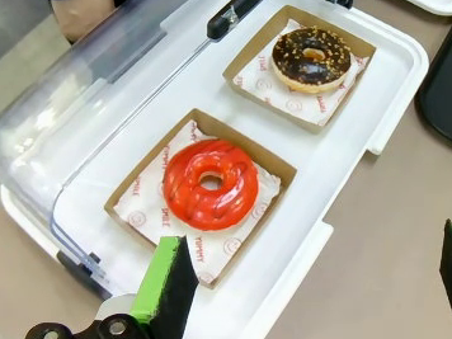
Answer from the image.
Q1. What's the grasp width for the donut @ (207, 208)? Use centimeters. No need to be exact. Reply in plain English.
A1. I'd estimate 9cm.

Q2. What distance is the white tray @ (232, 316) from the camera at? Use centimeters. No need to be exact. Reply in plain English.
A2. Roughly 38cm.

